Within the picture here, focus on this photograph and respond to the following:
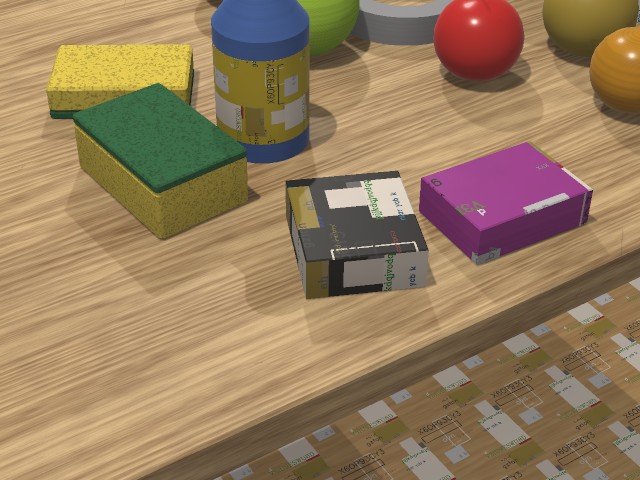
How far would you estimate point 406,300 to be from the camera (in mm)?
673

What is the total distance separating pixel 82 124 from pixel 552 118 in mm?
325

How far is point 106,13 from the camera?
948 mm

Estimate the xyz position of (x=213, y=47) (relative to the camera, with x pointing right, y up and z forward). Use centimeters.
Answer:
(-6.8, 12.3, 75.1)

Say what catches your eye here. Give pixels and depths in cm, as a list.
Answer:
- box (504, 201): 70.3 cm

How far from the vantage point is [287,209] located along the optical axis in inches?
28.40

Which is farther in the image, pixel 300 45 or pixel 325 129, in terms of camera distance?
pixel 325 129

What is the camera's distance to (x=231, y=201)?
735 millimetres

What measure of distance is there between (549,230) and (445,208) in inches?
2.58

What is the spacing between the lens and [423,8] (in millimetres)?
906

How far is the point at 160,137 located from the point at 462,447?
1.214 meters

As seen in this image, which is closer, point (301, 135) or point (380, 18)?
point (301, 135)

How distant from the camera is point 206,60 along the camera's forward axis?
2.916 ft

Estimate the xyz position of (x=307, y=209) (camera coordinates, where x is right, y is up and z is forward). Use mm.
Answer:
(-7, 18, 693)

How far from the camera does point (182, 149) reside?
72.0cm

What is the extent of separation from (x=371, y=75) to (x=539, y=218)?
0.222 metres

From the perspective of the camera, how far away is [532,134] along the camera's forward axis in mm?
811

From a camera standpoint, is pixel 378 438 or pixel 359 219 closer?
pixel 359 219
